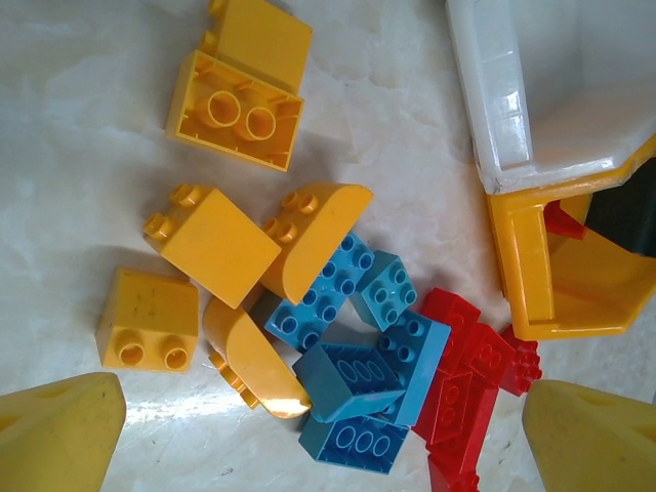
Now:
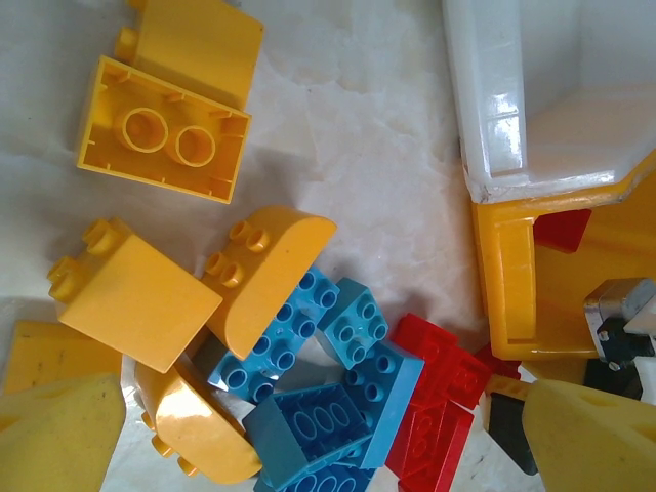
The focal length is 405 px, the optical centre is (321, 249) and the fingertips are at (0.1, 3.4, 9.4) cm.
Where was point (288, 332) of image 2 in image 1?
[331, 291]
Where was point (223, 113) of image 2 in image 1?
[282, 97]
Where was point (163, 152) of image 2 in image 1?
[234, 130]
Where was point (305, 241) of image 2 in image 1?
[347, 205]
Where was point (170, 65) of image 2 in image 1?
[241, 59]
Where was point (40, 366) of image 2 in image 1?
[139, 297]
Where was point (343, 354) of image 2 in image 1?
[378, 315]
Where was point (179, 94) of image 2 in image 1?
[249, 82]
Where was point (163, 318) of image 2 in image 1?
[235, 260]
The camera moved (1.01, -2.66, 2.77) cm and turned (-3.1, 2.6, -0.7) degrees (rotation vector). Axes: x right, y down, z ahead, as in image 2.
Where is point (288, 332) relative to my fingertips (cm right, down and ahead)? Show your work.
In image 1: (331, 291)
Lens distortion: small
Corrected for the turn = (331, 291) rotated by (3.1, -2.6, 0.7) degrees = (312, 269)
Parallax in y = 269 - 332 = -63 px
Pixels from centre = 269 - 249 = 20 px
Depth = (focal length * move down - pixels from centre * move ahead) / parallax = (405 * (-2.66) - 20 * 2.77) / (-63) = (-1077.3 - 55.4) / (-63) = -1132.7 / (-63) = 18.0 cm
Right of the camera = (x - centre x) * depth / focal length = (288 - 321) * 18.0 / 405 = -1.5 cm
Down from the camera = (y - centre y) * depth / focal length = (332 - 249) * 18.0 / 405 = 3.7 cm
Offset = (right, down, depth) - fingertips = (-1.5, 3.7, 18.0) - (0.1, 3.4, 9.4) = (-1.6, 0.3, 8.6) cm
Between the fingers? no
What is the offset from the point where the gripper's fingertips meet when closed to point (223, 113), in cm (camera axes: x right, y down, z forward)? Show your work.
In image 1: (282, 97)
Lens distortion: small
Corrected for the turn = (282, 97) rotated by (3.1, -2.6, 0.7) degrees = (264, 70)
Parallax in y = 70 - 113 = -43 px
Pixels from centre = 70 - 249 = -179 px
Depth = (focal length * move down - pixels from centre * move ahead) / parallax = (405 * (-2.66) - (-179) * 2.77) / (-43) = (-1077.3 - (-495.83)) / (-43) = -581.47 / (-43) = 13.5 cm
Right of the camera = (x - centre x) * depth / focal length = (223 - 321) * 13.5 / 405 = -3.3 cm
Down from the camera = (y - centre y) * depth / focal length = (113 - 249) * 13.5 / 405 = -4.5 cm
Offset = (right, down, depth) - fingertips = (-3.3, -4.5, 13.5) - (0.1, 3.4, 9.4) = (-3.4, -7.9, 4.1) cm
Between the fingers? no
